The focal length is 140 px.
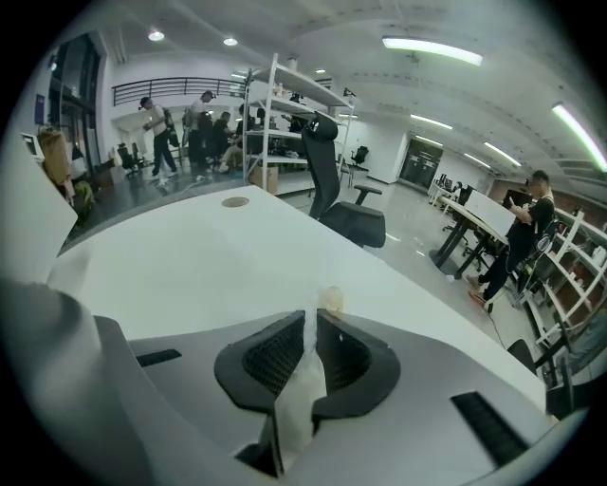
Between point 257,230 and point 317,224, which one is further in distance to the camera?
point 317,224

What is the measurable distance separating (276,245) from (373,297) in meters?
0.133

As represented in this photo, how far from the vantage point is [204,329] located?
0.297 ft

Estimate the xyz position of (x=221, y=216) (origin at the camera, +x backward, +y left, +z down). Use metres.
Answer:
(-0.226, 0.157, -0.045)

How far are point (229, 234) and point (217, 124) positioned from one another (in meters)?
3.413

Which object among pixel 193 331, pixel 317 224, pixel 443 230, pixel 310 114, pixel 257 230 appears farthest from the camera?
pixel 443 230

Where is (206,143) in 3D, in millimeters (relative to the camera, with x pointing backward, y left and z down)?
(-2130, 2069, -1959)

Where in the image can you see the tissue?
[302,390]

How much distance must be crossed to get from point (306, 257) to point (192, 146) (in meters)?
3.671

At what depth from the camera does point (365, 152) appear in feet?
16.734

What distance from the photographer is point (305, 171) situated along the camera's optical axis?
3362mm

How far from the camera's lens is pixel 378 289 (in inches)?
5.86

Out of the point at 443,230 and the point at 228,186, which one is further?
the point at 443,230

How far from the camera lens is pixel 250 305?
117 mm

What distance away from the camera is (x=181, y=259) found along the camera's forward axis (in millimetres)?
140

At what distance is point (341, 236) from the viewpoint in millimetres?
224

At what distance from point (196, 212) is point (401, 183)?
294.90 inches

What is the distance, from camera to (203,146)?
2.144 metres
